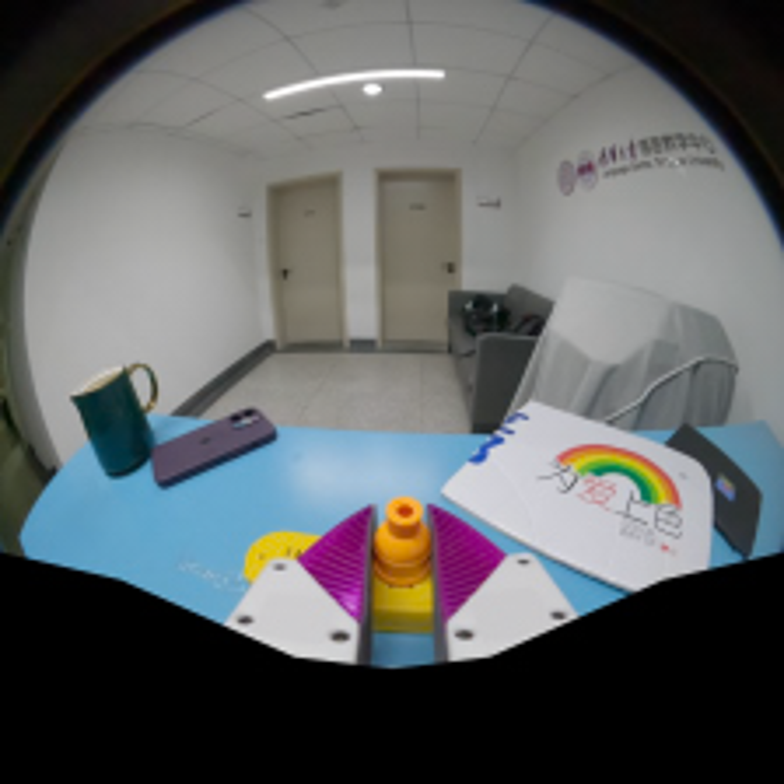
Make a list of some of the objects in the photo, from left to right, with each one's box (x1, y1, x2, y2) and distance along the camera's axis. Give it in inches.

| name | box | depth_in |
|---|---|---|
| purple smartphone | [154, 410, 276, 486] | 11.4 |
| yellow disc | [245, 532, 318, 581] | 6.6 |
| beige door | [270, 178, 343, 346] | 129.5 |
| yellow block | [374, 578, 434, 634] | 5.3 |
| beige door | [378, 172, 458, 346] | 116.0 |
| white rainbow book | [441, 402, 714, 592] | 7.9 |
| gray sofa | [448, 284, 553, 434] | 59.3 |
| black bag | [462, 294, 508, 336] | 93.8 |
| black bag | [508, 315, 546, 336] | 72.5 |

